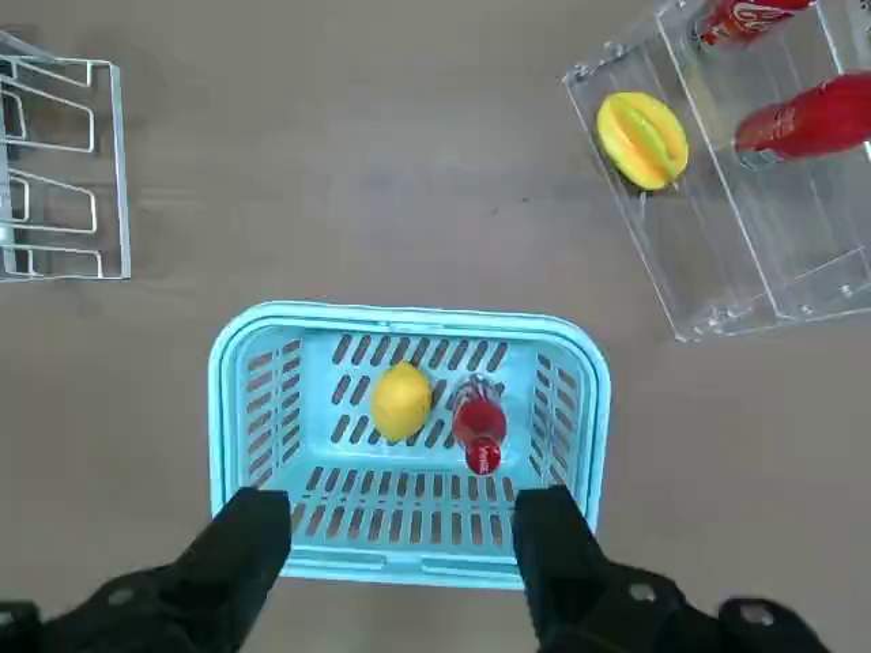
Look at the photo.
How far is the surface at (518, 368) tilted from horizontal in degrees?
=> Approx. 9°.
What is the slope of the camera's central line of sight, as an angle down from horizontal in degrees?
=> Approx. 81°.
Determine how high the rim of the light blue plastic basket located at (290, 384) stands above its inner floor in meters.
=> Approx. 0.18 m.
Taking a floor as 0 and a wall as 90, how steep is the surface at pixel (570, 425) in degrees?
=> Approx. 84°.
